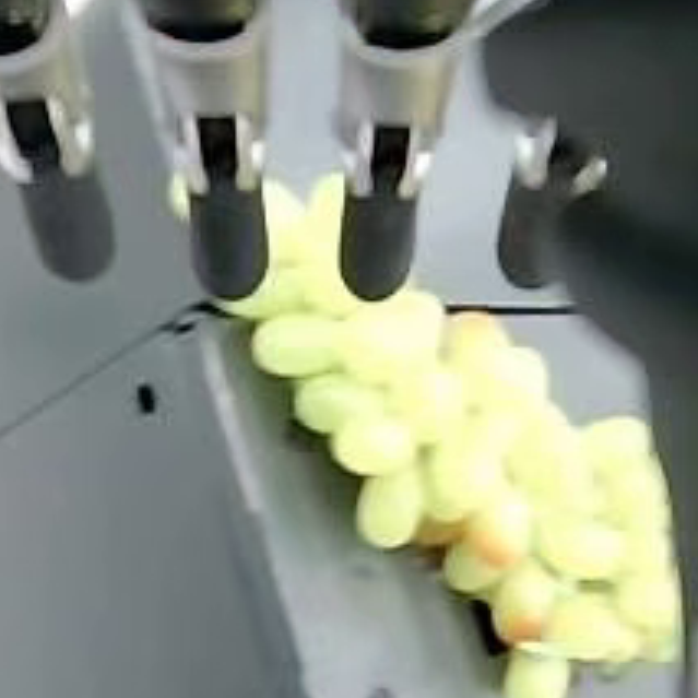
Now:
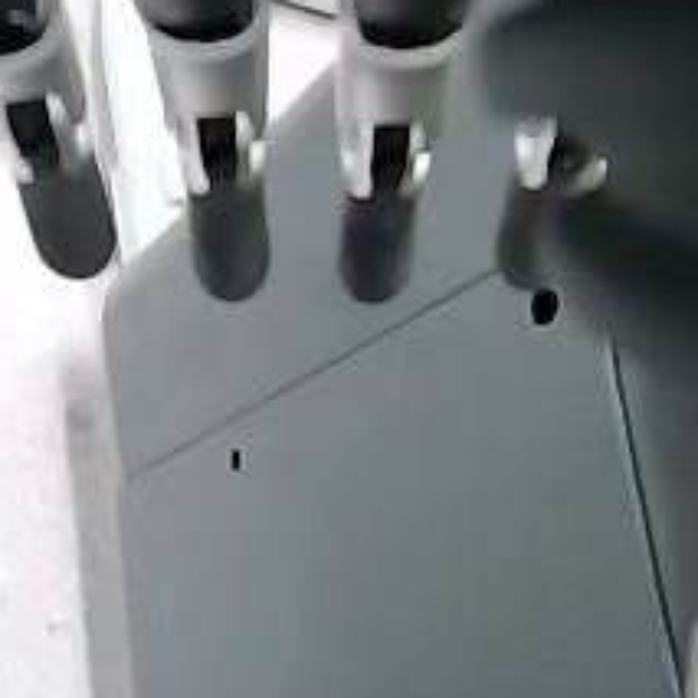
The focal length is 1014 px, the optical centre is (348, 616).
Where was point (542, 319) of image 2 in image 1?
[148, 408]
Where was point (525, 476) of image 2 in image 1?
[160, 546]
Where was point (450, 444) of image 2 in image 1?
[98, 518]
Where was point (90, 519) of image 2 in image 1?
out of view
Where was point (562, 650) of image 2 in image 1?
[208, 696]
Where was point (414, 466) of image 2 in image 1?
[72, 539]
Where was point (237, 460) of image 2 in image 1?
out of view
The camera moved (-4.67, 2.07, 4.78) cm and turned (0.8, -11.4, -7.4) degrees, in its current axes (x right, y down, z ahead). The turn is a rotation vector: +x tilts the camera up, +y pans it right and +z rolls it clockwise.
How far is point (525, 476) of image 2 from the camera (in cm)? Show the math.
Match in image 1: (160, 546)
Lens distortion: small
Corrected for the turn = (160, 546) rotated by (-0.8, 11.4, 7.4) degrees = (373, 551)
Disparity in x = 373 − 525 = -152 px
Pixels from centre = 373 − 348 = 25 px
Depth = (focal length × move right − pixels from centre × move ahead) / disparity = (1014 × (-4.67) − 25 × 4.78) / (-152) = (-4735.38 − 119.5) / (-152) = -4854.88 / (-152) = 31.9 cm
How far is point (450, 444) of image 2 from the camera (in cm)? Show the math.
Match in image 1: (98, 518)
Lens distortion: small
Corrected for the turn = (98, 518) rotated by (-0.8, 11.4, 7.4) degrees = (318, 517)
Disparity in x = 318 − 450 = -132 px
Pixels from centre = 318 − 348 = -30 px
Depth = (focal length × move right − pixels from centre × move ahead) / disparity = (1014 × (-4.67) − (-30) × 4.78) / (-132) = (-4735.38 − (-143.4)) / (-132) = -4591.98 / (-132) = 34.8 cm
